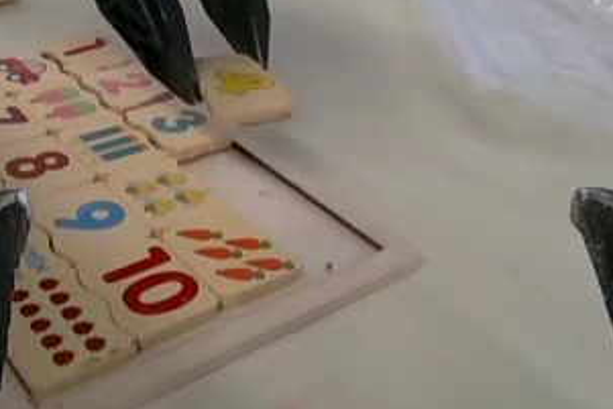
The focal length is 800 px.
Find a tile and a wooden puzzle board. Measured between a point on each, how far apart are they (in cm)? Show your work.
Tile: pixel (241, 94), depth ≈ 25.2 cm
Wooden puzzle board: pixel (345, 253), depth ≈ 24.4 cm
Difference across the image ≈ 5.9 cm
Depth difference = 25.2 − 24.4 = 0.8 cm
Straight-line distance = √(difference across the image² + depth difference²) = √(5.9² + 0.8²) = 6.0 cm
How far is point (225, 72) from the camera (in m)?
0.262
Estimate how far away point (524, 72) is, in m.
0.341
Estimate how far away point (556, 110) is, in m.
0.329
